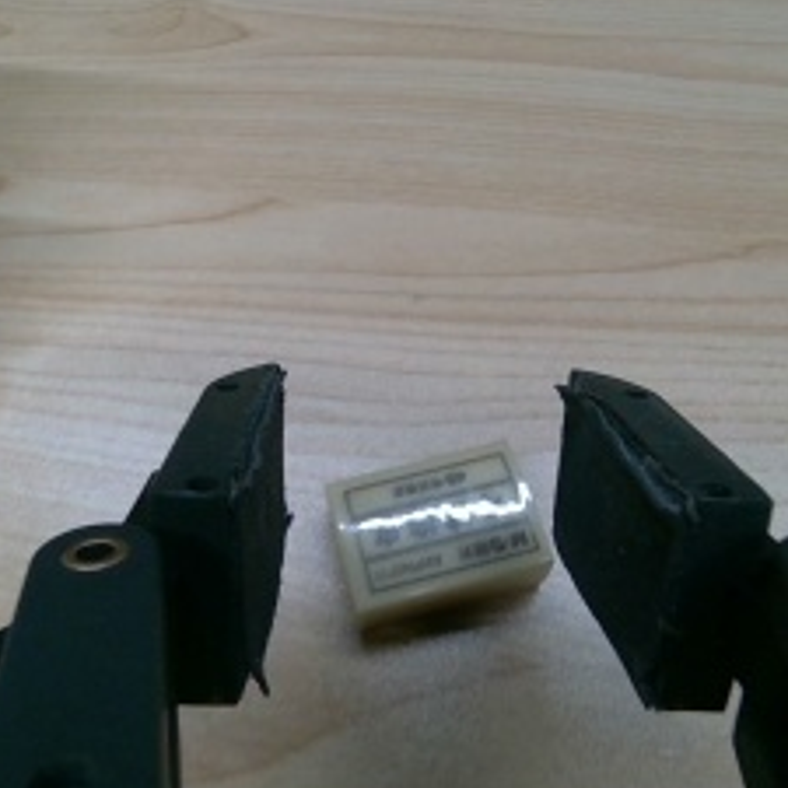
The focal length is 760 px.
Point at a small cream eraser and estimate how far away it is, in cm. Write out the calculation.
Location: (439, 534)
Endpoints: (342, 555), (533, 510)
Size in the image = √((533 - 342)² + (555 - 510)²) = 196 px
Real size ≈ 3.2 cm
Distance = focal length · real size / size in the image = 760 · 3.2 / 196 = 12.4 cm
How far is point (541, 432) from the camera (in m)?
0.14
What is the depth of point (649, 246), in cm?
16.5
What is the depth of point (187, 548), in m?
0.07
